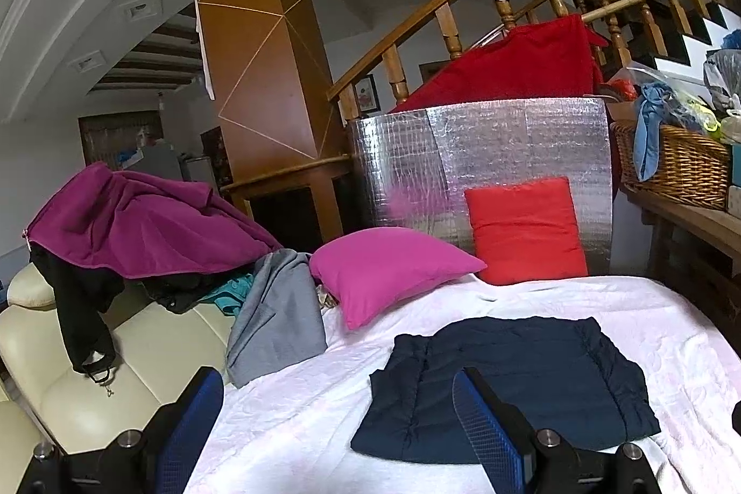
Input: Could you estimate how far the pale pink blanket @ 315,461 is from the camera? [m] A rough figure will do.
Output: 0.48 m
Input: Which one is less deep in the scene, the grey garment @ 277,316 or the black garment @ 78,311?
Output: the black garment
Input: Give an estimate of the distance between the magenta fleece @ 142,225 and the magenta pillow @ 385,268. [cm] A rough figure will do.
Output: 58 cm
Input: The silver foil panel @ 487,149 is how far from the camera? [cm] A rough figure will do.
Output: 103 cm
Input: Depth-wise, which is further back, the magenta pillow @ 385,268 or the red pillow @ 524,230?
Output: the red pillow
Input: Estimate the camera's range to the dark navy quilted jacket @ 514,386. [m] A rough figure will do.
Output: 0.44 m
